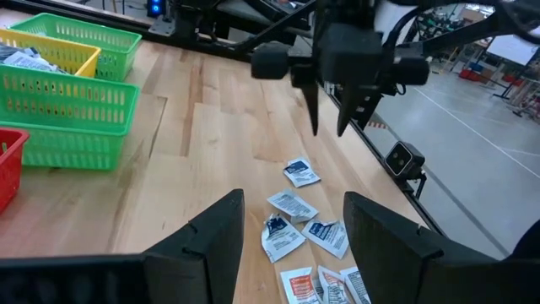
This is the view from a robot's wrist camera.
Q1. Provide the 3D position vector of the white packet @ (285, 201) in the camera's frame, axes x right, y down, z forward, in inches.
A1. (0.6, 2.2, 12.8)

